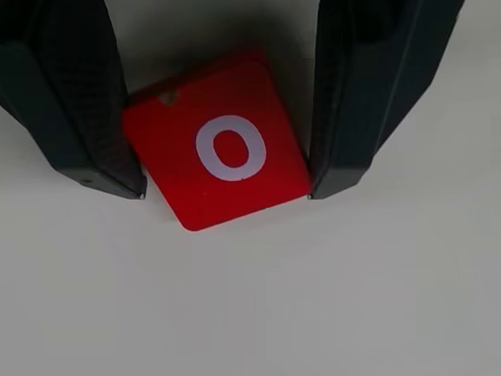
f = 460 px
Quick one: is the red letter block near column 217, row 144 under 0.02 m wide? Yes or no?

No.

